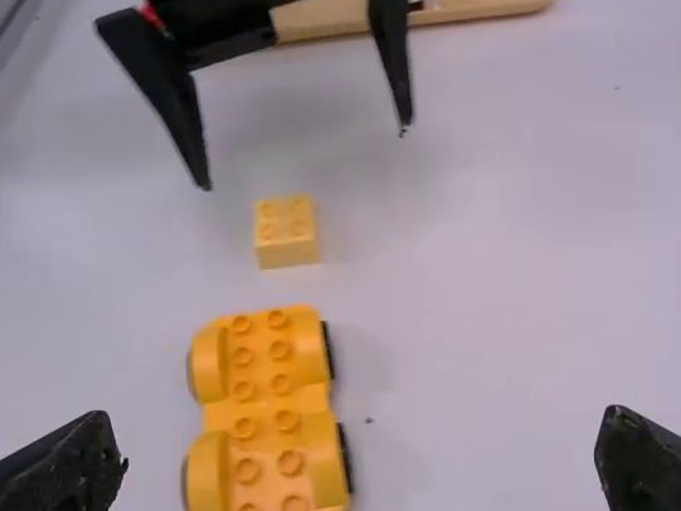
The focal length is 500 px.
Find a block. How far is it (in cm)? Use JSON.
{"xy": [286, 238], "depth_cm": 25.8}
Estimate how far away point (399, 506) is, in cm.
19.2
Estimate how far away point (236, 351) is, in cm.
21.2
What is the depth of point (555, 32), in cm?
41.6
